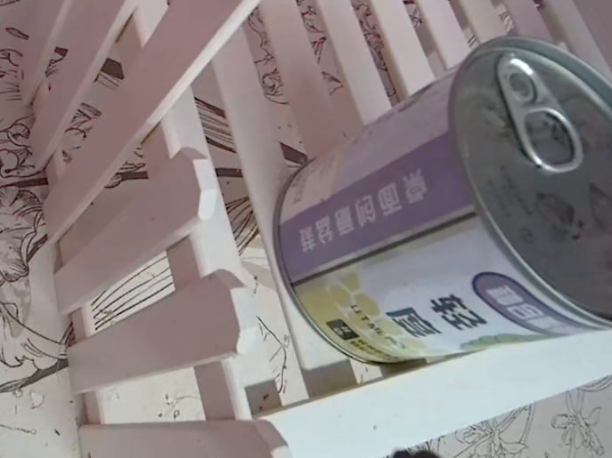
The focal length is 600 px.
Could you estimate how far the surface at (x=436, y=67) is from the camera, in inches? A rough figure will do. About 12 inches from the camera.
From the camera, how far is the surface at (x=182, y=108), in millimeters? It's about 211 millimeters away.
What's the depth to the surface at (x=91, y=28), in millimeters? I'd say 219 millimeters.
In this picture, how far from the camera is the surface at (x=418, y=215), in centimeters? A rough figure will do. 17 centimeters or so.
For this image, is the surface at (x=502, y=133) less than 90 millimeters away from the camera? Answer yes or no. No.
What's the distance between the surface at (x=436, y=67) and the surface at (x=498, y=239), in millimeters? About 168 millimeters.
